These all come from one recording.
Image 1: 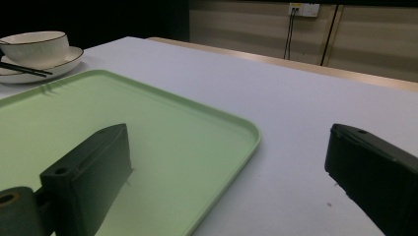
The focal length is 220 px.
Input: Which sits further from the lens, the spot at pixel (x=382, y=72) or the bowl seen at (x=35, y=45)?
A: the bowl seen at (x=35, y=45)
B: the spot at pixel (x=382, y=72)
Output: B
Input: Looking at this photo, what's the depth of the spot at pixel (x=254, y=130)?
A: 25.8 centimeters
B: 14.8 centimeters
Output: A
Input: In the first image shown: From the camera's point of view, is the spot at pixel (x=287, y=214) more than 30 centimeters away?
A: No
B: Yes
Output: A
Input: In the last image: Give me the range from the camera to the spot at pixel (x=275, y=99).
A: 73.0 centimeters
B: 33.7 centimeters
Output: B
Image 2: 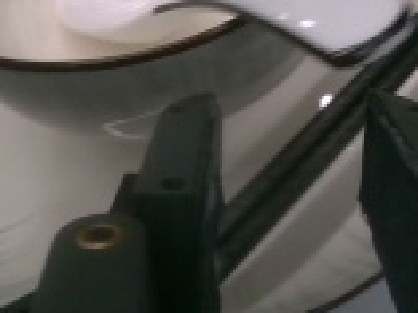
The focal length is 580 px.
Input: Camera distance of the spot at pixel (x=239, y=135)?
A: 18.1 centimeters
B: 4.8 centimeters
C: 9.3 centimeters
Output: A
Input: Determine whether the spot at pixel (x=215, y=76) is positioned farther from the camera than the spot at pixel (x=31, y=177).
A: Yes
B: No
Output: B
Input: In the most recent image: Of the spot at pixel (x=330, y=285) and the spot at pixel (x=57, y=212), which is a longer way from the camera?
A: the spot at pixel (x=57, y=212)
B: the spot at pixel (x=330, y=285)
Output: A
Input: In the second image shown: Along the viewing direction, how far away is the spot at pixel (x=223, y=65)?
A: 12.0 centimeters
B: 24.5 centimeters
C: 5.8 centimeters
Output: A
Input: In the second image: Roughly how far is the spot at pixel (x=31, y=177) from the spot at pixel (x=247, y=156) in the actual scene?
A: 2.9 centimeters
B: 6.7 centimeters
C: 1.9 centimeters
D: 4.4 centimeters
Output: B
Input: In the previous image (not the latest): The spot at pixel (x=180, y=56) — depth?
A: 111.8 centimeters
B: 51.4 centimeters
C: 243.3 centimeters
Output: B
